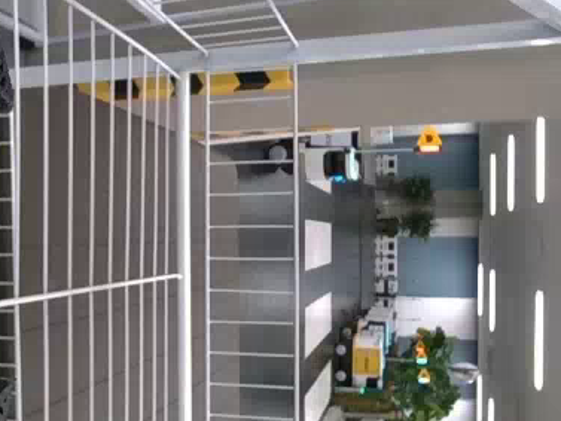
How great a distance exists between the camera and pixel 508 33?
1.467 ft

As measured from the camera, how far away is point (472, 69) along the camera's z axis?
1.484m

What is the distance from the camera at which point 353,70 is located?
1.535m

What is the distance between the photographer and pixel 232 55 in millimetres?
490

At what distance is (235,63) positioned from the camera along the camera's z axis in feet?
1.607

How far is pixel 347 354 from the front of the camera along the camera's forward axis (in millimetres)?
8142

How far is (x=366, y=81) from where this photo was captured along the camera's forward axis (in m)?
1.570
